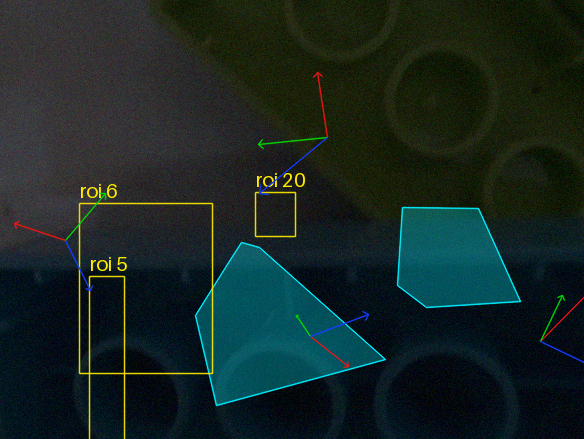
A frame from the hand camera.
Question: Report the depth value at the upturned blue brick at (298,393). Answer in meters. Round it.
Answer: 0.08

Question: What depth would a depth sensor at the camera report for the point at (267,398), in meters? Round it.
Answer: 0.08

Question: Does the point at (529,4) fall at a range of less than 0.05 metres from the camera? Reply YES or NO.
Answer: NO.

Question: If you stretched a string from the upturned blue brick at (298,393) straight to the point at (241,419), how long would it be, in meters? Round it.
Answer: 0.01

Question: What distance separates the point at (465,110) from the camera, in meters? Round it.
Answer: 0.08

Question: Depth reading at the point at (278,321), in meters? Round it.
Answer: 0.07

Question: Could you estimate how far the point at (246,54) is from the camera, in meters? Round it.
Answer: 0.08

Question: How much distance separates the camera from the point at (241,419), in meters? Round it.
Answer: 0.07

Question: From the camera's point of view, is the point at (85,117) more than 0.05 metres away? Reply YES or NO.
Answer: YES.

